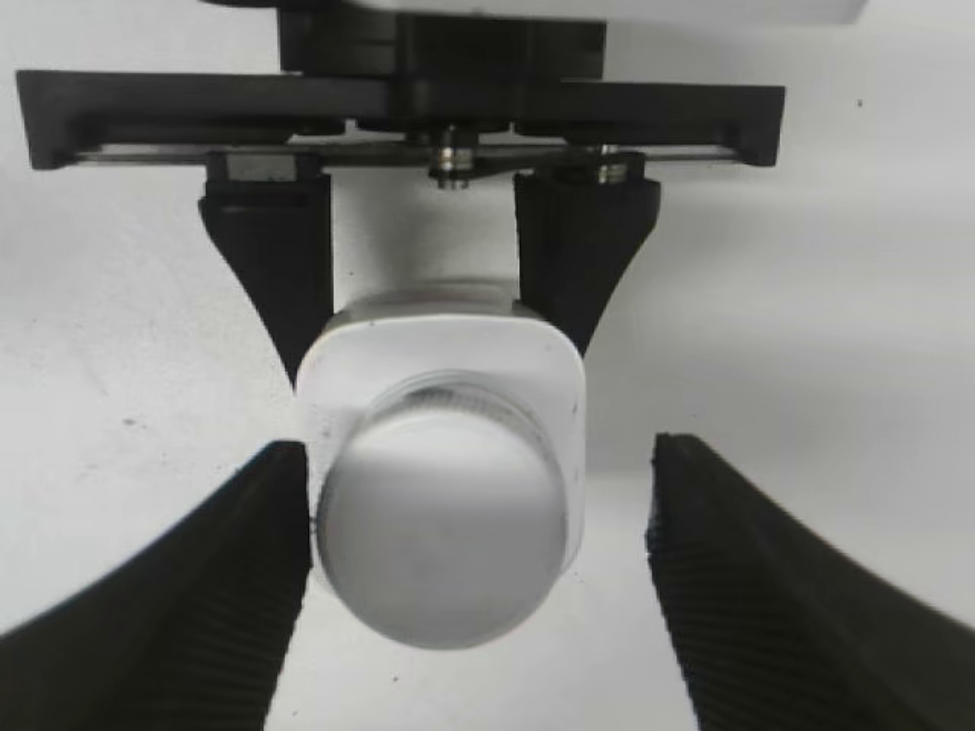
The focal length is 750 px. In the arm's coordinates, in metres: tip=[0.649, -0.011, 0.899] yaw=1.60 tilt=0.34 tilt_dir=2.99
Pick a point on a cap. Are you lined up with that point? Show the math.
Cap: at (442, 527)
Spot straight below the gripper: (483, 494)
Offset right in the picture ≈ -0.007 m
Offset up in the picture ≈ -0.003 m
Picture right, in the arm's axes = (cos(yaw), sin(yaw)) = (cos(1.60), sin(1.60)) = (-0.029, 1.000)
Picture up, in the arm's axes = (-sin(yaw), cos(yaw)) = (-1.000, -0.029)
Move = offset right * picture right + offset up * picture up = -0.007 * (-0.029, 1.000) + (-0.003) * (-1.000, -0.029) = (0.003, -0.007) m
Goal = tip + move = (0.649, -0.011) + (0.003, -0.007) = (0.652, -0.018) m
Length of the move = sqrt(0.003^2 + (-0.007)^2) = 0.008 m
Lined up (within 0.02 m)? 0.008 < 0.02, so yes
